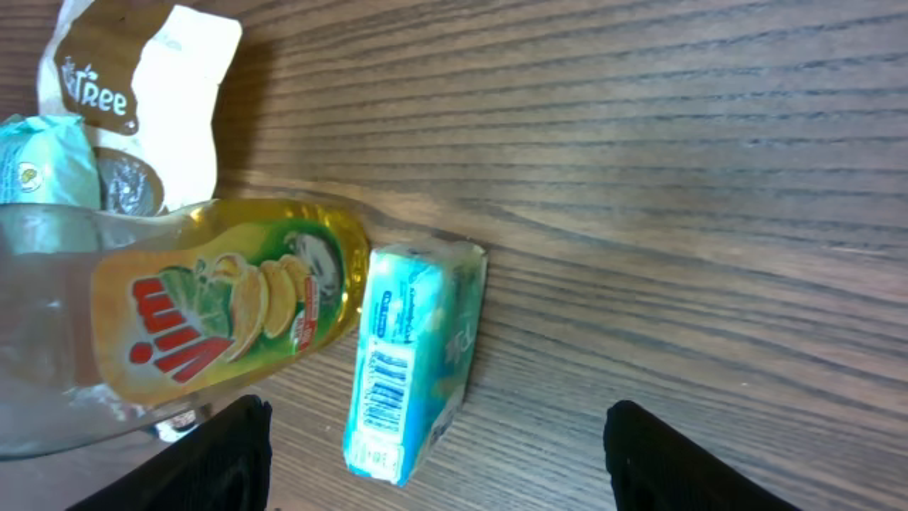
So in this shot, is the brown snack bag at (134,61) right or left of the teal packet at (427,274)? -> Left
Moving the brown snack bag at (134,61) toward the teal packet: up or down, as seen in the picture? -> Down
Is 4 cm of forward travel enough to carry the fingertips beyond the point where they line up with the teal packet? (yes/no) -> No
